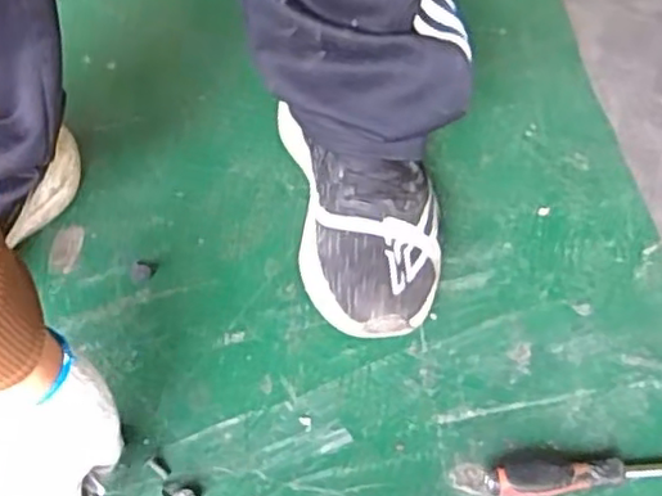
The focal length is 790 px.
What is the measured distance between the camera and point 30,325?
378 mm

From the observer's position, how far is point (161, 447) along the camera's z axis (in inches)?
21.59

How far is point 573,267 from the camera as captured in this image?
66.1cm

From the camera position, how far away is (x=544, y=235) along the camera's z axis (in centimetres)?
67.8

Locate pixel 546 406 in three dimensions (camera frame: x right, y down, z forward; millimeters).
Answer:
(157, 118, 588)

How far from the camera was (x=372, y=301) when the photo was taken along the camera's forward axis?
1.887ft

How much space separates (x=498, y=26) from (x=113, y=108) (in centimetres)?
38.3

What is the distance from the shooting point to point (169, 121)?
738mm

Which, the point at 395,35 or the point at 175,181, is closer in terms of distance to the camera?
the point at 395,35

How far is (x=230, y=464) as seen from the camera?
1.795ft

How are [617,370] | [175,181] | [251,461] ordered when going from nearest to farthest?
1. [251,461]
2. [617,370]
3. [175,181]

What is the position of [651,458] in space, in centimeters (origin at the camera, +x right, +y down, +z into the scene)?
(22.4, 15.0, 56.5)

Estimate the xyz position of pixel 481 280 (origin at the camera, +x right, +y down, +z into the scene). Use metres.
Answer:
(0.119, 0.029, 0.647)

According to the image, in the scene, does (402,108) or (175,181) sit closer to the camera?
(402,108)

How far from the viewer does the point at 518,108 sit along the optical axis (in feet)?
2.50

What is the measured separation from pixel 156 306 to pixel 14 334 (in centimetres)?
25.7

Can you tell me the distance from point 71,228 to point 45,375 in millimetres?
286

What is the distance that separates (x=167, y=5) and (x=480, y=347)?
0.49 metres

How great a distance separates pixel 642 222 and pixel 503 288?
5.38 inches

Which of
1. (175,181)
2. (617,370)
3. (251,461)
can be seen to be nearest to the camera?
(251,461)

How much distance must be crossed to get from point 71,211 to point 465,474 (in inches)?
15.43

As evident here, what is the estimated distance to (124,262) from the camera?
645 mm

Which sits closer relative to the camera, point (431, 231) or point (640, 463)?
point (640, 463)
